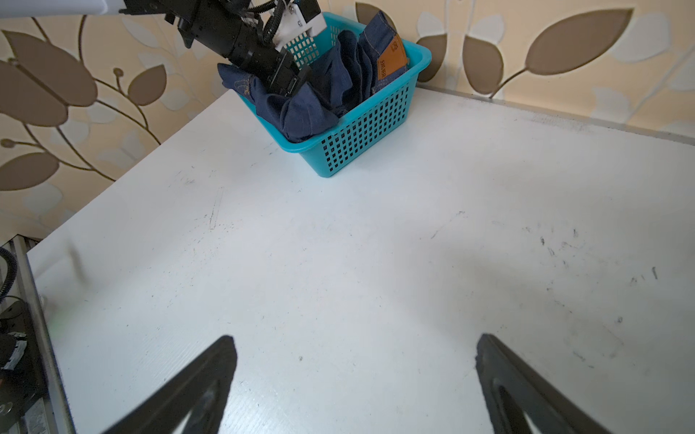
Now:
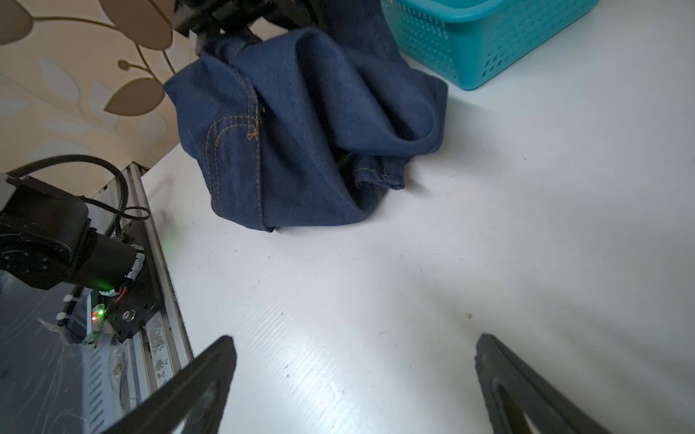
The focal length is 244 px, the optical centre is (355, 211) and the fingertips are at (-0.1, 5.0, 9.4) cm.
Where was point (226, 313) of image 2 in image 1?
[115, 386]
